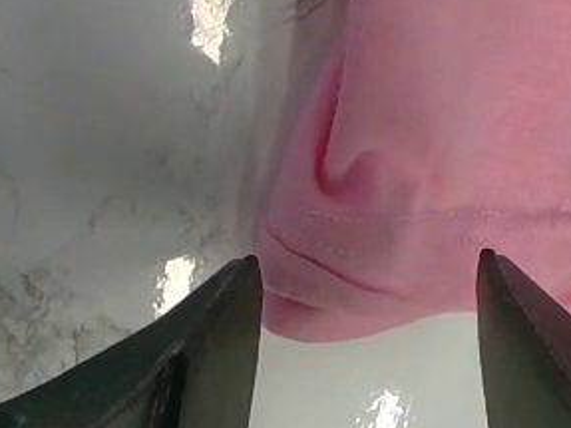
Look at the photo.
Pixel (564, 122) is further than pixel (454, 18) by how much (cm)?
2.3 cm
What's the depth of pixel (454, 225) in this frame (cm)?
17.5 cm
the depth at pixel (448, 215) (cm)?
17.3 cm
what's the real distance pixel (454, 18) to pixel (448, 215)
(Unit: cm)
4.4 cm
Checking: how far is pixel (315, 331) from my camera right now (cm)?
17.0 cm
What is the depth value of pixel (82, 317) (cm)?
15.8 cm
